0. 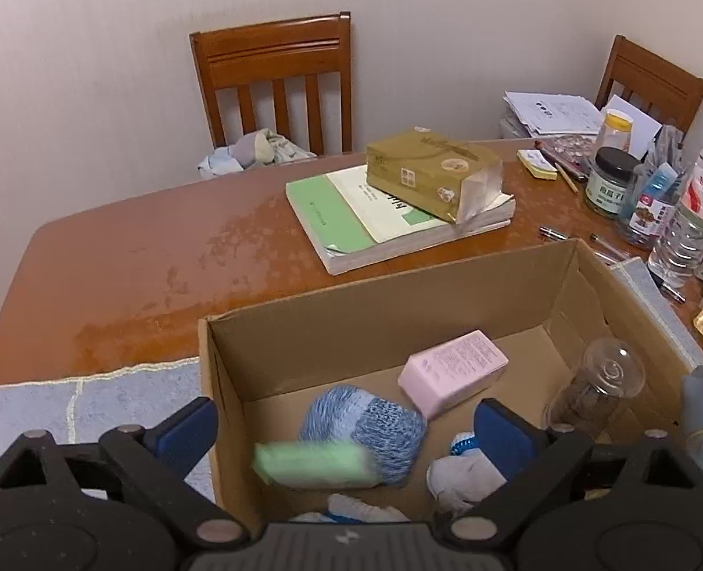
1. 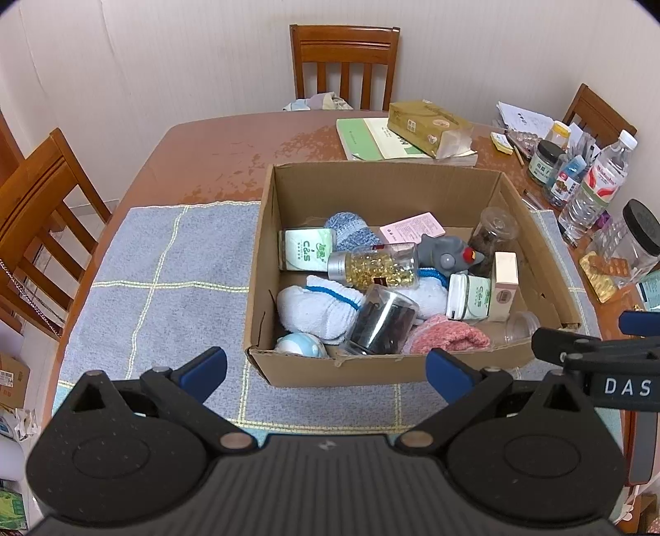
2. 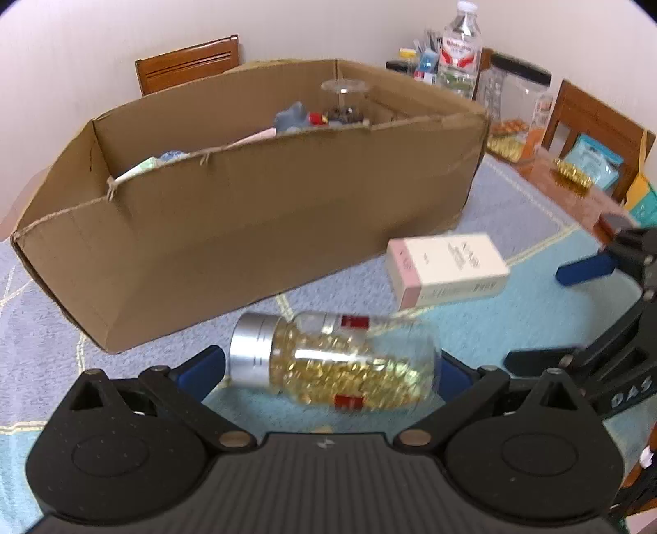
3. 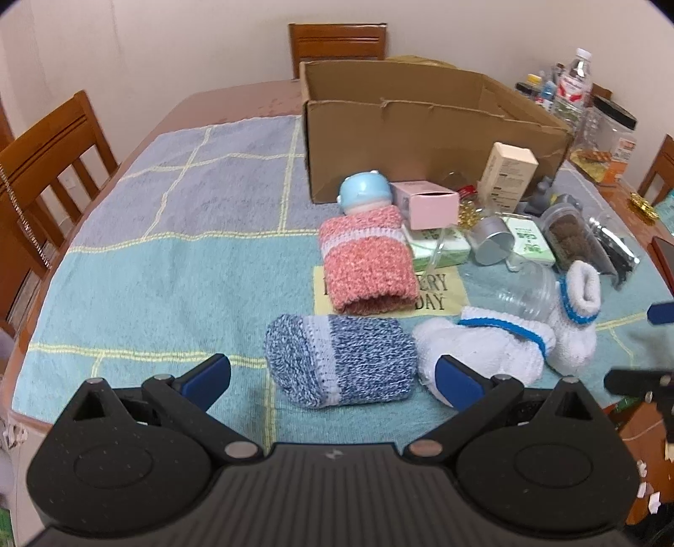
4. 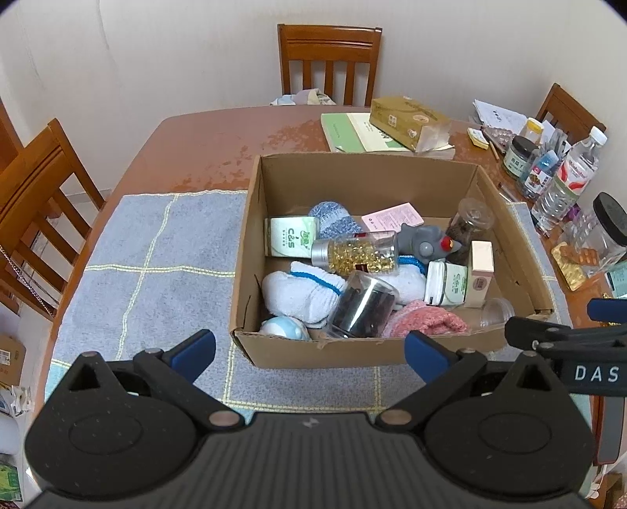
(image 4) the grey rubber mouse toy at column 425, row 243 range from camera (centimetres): 29.8
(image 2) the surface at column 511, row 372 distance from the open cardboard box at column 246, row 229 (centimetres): 16.5
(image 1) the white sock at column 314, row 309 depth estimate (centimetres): 29.2
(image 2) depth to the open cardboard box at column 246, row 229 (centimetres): 14.2
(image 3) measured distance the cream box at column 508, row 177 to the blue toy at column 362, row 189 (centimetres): 14.3
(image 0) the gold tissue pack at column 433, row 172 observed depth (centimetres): 42.8
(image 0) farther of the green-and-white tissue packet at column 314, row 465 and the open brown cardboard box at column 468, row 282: open brown cardboard box
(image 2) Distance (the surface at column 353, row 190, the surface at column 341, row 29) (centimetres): 127.2
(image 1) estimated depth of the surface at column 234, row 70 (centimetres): 95.1
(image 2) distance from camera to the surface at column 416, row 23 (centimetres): 101.8
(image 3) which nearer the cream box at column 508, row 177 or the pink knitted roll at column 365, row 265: pink knitted roll
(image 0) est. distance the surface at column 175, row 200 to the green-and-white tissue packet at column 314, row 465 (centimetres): 44.0
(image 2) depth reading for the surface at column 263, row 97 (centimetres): 29.0
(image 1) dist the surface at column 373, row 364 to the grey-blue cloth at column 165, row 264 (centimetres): 30.6
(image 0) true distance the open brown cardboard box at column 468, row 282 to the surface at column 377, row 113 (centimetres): 97.0
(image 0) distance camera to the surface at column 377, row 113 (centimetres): 114.6
